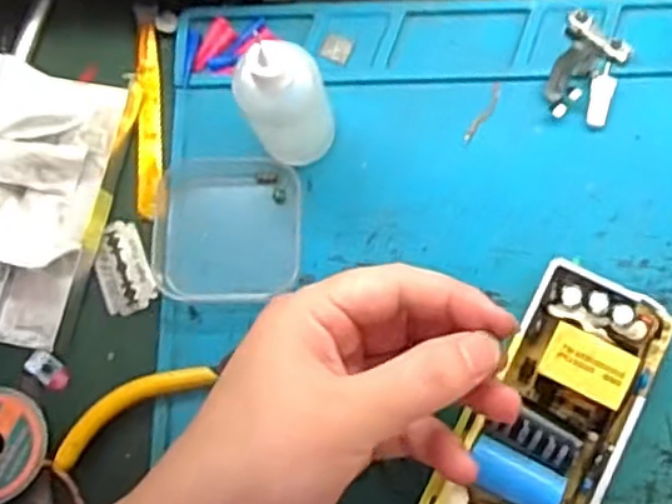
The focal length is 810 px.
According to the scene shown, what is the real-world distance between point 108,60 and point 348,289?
19.3cm

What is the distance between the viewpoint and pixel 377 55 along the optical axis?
0.378m

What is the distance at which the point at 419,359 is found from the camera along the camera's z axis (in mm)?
269

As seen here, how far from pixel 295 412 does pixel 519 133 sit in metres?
0.179

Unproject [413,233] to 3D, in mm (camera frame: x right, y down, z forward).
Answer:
(35, -9, 364)

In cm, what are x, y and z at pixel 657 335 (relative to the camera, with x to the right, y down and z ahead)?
(13.2, 3.4, 32.2)

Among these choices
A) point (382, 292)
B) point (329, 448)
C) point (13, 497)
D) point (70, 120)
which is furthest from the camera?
point (70, 120)

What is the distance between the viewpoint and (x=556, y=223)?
35.5 centimetres

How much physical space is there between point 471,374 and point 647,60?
0.602ft

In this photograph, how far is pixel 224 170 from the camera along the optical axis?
376 millimetres

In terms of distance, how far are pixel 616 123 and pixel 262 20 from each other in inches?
6.84

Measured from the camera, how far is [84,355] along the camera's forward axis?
1.211 ft

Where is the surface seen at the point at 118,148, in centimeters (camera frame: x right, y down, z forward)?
(-9.8, -4.8, 37.8)

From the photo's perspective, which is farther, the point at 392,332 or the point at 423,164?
the point at 423,164

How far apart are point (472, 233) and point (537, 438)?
0.318 feet

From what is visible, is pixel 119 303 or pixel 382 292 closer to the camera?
pixel 382 292

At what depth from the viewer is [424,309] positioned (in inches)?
11.48

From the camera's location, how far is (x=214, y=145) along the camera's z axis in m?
0.380

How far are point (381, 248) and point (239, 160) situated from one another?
77 mm

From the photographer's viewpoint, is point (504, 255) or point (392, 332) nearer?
point (392, 332)

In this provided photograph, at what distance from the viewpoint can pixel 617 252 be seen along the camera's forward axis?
348 mm

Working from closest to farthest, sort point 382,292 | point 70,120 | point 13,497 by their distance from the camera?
point 382,292
point 13,497
point 70,120

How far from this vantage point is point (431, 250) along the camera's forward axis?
35.8cm
